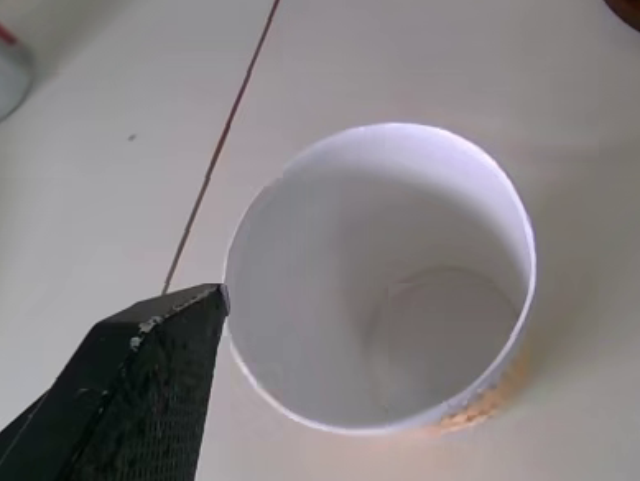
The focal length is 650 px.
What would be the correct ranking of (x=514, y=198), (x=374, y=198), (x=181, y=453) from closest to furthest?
(x=181, y=453) → (x=514, y=198) → (x=374, y=198)

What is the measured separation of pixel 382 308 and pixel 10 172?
0.19 meters

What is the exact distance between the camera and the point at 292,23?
0.901 ft

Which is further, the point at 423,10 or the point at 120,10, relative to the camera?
the point at 120,10

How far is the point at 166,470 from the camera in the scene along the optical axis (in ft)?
0.25

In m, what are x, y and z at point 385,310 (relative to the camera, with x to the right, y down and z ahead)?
(0.022, 0.023, 0.216)

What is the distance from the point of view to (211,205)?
25.6 cm

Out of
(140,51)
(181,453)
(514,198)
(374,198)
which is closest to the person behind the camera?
(181,453)

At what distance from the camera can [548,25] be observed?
9.12 inches

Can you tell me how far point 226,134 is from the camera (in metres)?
0.27

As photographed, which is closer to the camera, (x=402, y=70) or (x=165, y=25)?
(x=402, y=70)

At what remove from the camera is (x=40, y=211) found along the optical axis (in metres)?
0.29

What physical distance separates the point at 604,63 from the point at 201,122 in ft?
0.52

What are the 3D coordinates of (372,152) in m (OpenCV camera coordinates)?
(0.013, -0.021, 0.154)

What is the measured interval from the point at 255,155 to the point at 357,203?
0.314ft

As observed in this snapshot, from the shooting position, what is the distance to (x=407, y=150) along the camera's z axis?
15.2 cm

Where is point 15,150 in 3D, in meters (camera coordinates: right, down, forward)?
(-0.136, -0.040, 0.306)

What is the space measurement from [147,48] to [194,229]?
9.7cm

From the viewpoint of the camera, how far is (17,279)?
27.8cm

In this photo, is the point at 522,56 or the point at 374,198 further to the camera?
the point at 522,56

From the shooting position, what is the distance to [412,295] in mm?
215

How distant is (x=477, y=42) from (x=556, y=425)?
0.14 m

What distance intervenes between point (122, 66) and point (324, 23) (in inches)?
3.78
